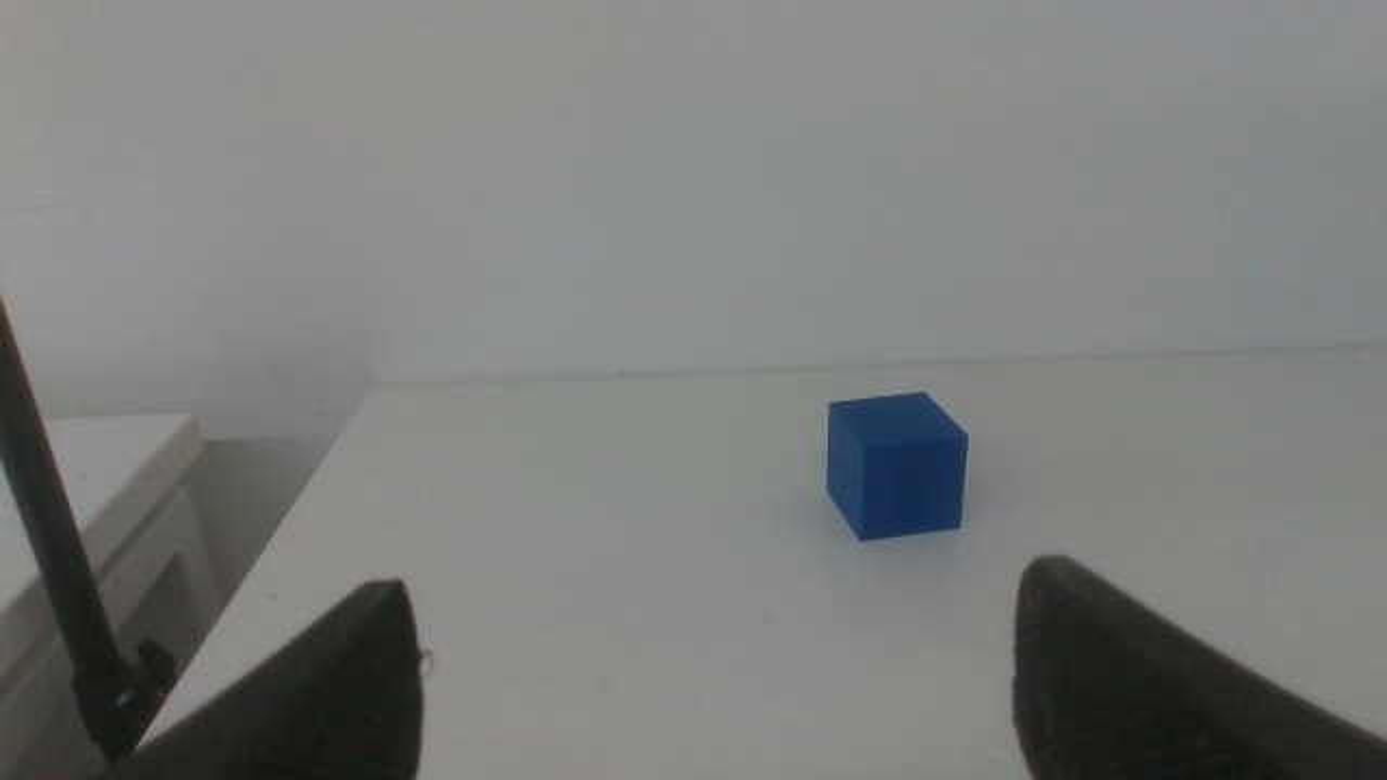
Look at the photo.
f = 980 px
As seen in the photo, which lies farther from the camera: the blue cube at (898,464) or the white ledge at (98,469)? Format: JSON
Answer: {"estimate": "white ledge"}
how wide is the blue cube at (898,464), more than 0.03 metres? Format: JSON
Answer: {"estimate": true}
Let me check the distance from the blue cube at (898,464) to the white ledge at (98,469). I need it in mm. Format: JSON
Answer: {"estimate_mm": 444}
